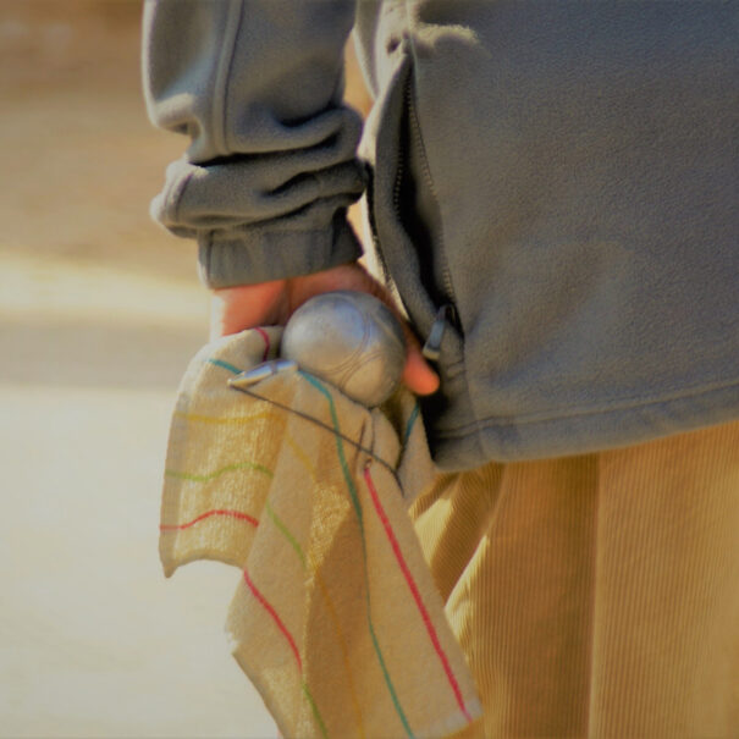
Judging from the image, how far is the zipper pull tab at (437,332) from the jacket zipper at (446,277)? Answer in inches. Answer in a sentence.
Measured point to point, the zipper pull tab at (437,332) and the jacket zipper at (446,277) are 1.3 inches apart.
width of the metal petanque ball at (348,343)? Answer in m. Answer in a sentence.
The span of the metal petanque ball at (348,343) from edge to edge is 0.073 meters.
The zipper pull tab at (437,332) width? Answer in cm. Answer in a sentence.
The zipper pull tab at (437,332) is approximately 0.8 centimeters in width.
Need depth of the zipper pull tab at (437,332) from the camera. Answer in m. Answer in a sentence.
The distance between the lens and the zipper pull tab at (437,332) is 1.120 meters.
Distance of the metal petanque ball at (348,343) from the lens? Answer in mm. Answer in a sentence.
Measured from the camera, the metal petanque ball at (348,343) is 1088 millimeters away.
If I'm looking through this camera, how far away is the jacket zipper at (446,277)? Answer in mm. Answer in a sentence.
The jacket zipper at (446,277) lies at roughly 1123 millimeters from the camera.
